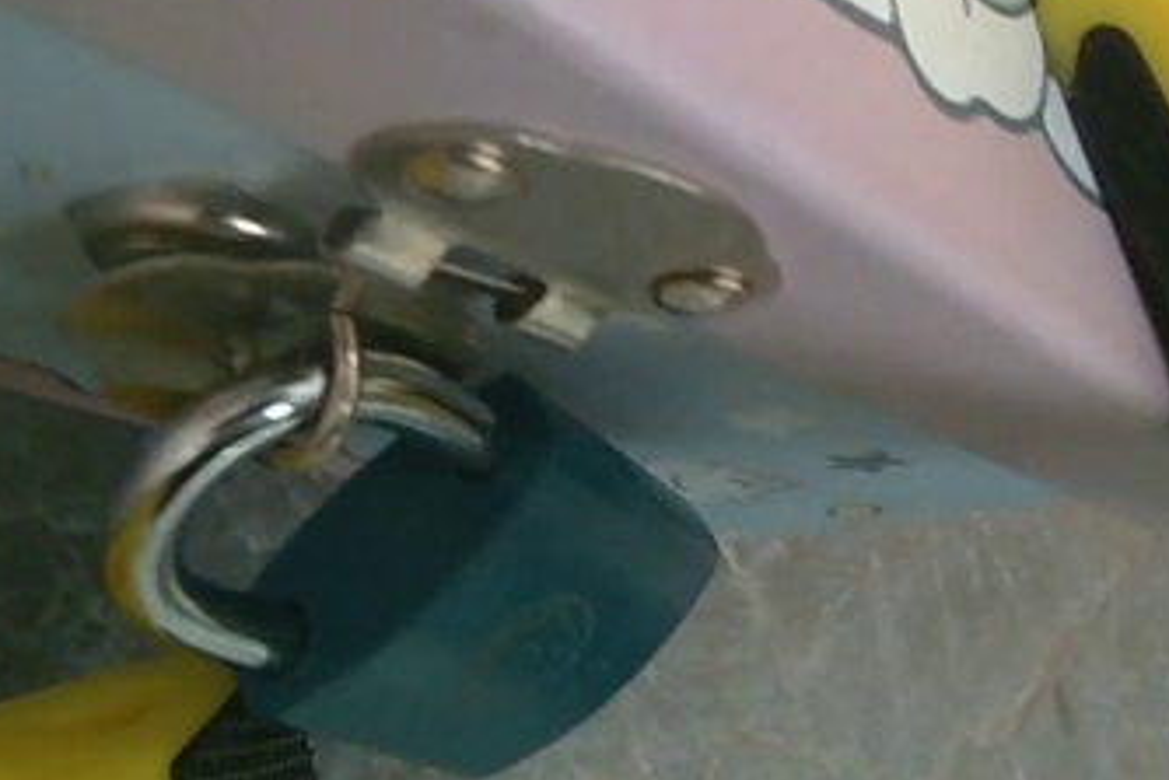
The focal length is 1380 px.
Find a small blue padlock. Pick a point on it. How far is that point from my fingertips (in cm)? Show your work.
Where the fingertips would meet: pixel (742, 712), depth ~ 9.4 cm
Small blue padlock: pixel (488, 582), depth ~ 8.1 cm
Ahead = object depth - fingertip depth = 8.1 - 9.4 = -1.3 cm
Right of the fingertips ~ -1.5 cm
Down from the fingertips ~ -1.2 cm
Straight-line distance = sqrt(ahead**2 + right**2 + down**2) = sqrt((-1.3)**2 + (-1.5)**2 + (-1.2)**2) = 2.3 cm
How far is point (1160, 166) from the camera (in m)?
0.077
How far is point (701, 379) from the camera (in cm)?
8.3
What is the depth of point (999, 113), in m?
0.071
